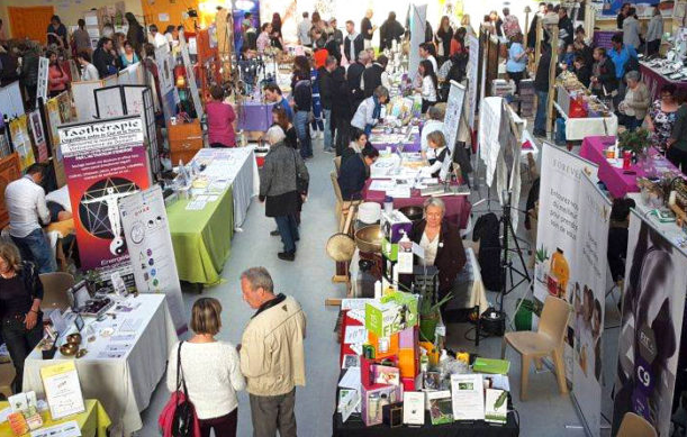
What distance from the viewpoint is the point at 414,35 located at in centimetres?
1314

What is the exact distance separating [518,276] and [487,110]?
167 centimetres

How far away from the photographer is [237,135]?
438 inches

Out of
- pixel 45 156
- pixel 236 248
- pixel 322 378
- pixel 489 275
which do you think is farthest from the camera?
pixel 45 156

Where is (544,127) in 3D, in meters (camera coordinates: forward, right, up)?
(11.91, 3.25, 1.47)

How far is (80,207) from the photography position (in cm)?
591

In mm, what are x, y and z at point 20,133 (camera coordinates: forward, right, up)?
(8905, -3900, 1033)

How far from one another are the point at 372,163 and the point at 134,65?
199 inches

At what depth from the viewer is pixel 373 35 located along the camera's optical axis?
19.2 m

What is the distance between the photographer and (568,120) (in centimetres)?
1015

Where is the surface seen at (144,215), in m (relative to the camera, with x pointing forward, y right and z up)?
(5.64, -1.52, 0.03)

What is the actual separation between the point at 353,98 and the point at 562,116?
3.11 metres

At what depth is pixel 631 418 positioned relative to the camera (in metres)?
3.74

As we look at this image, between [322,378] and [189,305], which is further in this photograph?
[189,305]

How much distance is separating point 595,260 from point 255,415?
219 centimetres

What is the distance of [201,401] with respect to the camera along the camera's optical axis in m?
3.85

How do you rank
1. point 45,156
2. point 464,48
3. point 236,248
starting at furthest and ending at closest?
point 464,48 → point 45,156 → point 236,248

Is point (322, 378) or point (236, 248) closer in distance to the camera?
point (322, 378)

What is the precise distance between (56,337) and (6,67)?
1139 cm

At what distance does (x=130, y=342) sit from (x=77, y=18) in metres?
18.1

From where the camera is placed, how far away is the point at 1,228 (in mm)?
7374

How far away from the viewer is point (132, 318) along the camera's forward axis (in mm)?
5121

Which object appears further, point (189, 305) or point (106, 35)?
point (106, 35)
